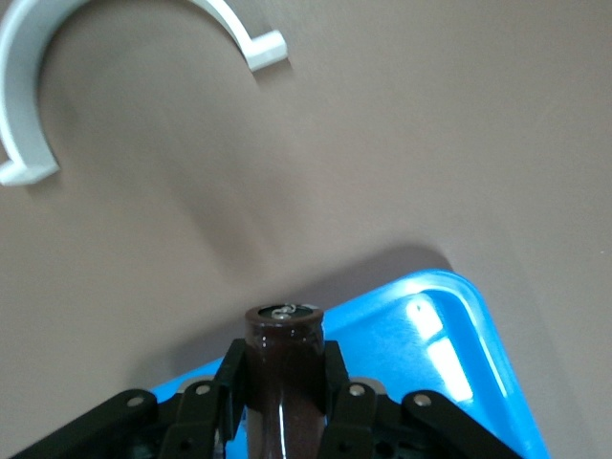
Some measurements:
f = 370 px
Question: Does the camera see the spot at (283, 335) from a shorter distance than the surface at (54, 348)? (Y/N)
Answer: Y

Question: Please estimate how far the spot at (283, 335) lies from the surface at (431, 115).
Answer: about 18.8 cm

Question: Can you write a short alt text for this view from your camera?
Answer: Black gripper fingers hold a glossy brown cylinder over a blue tray, with a white curved piece lying nearby on a plain greyish-beige surface.

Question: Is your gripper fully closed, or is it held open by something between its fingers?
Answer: It is held partly open, with a dark brown cylinder between its fingers.

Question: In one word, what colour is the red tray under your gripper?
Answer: Blue

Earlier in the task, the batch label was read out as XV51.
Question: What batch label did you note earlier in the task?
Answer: The batch label noted earlier was XV51.

